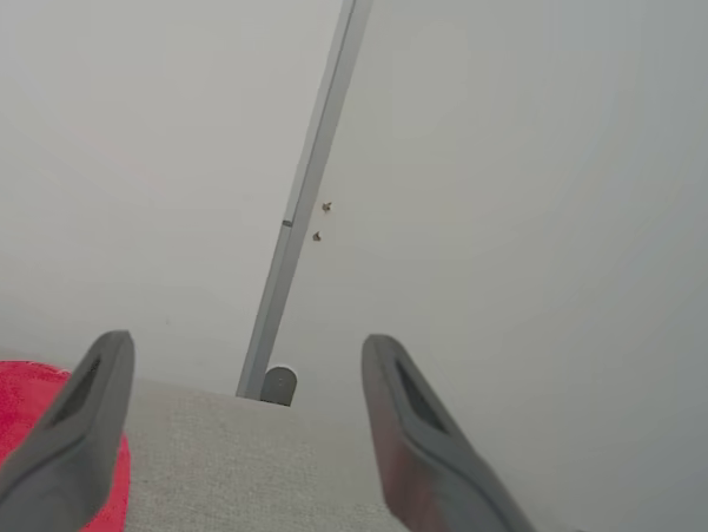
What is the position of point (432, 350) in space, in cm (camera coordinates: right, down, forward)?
(8.7, 9.6, 69.0)

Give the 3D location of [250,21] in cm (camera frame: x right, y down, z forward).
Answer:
(-8.3, -20.0, 46.3)

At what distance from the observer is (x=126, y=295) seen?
0.518m

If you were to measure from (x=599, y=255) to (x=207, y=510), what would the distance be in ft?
1.744

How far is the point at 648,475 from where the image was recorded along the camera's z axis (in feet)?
2.762

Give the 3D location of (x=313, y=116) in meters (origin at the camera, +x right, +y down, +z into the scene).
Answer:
(-0.034, -0.131, 0.508)

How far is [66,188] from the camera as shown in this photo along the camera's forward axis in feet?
1.533

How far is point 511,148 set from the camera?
620mm

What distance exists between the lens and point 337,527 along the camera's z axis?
349 mm

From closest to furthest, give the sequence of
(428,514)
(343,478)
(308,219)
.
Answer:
(428,514) < (343,478) < (308,219)

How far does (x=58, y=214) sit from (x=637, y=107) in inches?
22.69

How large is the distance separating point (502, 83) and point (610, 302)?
0.294 meters

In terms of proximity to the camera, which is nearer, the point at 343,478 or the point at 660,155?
the point at 343,478

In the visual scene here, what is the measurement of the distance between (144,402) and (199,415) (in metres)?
0.040

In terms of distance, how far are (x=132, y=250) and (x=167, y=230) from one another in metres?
0.038

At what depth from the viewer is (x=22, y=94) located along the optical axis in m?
0.431

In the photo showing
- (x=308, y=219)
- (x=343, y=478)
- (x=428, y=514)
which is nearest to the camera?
(x=428, y=514)

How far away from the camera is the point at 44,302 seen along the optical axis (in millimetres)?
498

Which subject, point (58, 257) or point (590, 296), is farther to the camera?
point (590, 296)

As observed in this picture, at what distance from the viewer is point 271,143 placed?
19.83 inches

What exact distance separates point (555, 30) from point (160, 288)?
0.445m

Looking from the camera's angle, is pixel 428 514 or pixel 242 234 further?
pixel 242 234

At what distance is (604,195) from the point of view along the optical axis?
26.33 inches
